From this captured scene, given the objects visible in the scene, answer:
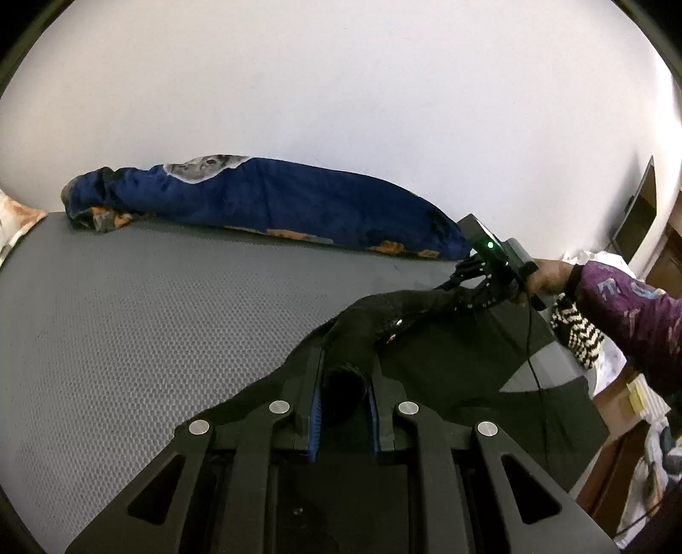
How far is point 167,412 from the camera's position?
0.546ft

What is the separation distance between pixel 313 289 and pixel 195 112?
1.166 ft

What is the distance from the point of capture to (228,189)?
31.9cm

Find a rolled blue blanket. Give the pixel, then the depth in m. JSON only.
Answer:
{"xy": [277, 205], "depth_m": 0.352}

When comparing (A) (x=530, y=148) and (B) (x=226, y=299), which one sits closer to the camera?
(B) (x=226, y=299)

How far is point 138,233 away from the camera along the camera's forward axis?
0.980ft

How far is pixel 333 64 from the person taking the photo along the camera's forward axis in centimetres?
31.0

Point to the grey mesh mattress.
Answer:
[149,307]

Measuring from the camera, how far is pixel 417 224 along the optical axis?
46.1 centimetres

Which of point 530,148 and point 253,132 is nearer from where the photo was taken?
point 253,132

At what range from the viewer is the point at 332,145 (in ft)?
1.343

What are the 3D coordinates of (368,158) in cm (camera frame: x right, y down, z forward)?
(4.7, -23.6, 44.0)

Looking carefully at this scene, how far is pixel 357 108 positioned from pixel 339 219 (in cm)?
20.5

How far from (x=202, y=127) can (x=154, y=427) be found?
0.427 meters

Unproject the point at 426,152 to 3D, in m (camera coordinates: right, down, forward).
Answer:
(0.167, -0.267, 0.453)

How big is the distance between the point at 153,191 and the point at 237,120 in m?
0.176

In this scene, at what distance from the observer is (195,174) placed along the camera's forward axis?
0.302 meters

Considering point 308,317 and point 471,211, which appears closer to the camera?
point 308,317

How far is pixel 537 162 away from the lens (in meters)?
0.506
